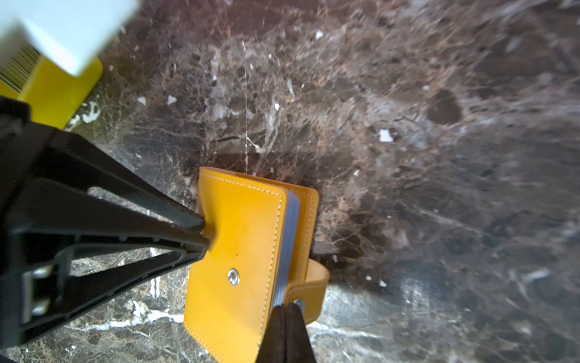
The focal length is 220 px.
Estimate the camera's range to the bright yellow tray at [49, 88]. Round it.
16 centimeters

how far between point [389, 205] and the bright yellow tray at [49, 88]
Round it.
24 centimeters

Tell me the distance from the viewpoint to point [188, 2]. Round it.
16 centimeters

